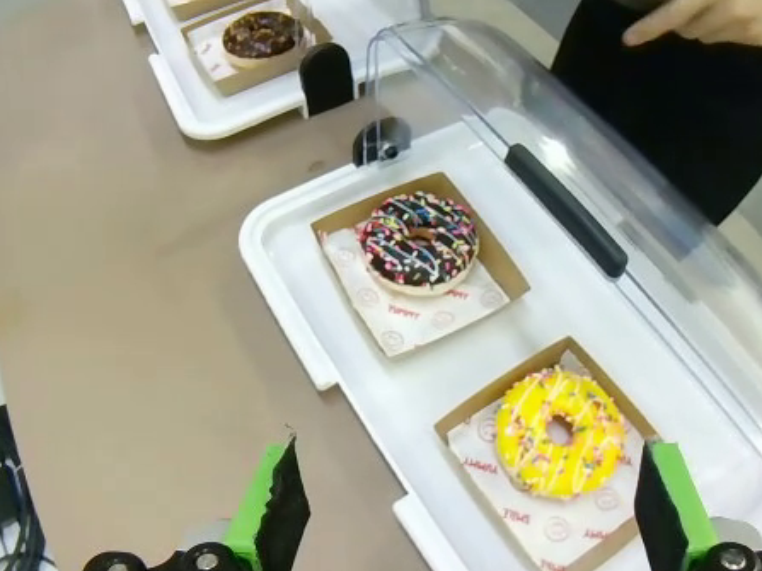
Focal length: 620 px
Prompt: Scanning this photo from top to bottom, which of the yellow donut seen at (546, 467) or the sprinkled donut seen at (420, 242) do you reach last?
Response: The yellow donut

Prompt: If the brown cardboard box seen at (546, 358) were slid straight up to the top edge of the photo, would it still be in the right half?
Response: Yes

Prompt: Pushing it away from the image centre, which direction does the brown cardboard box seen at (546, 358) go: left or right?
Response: Right

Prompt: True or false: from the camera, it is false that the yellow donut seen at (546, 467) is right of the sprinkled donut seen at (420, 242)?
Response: False

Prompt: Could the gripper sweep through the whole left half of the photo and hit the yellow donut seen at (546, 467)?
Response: No

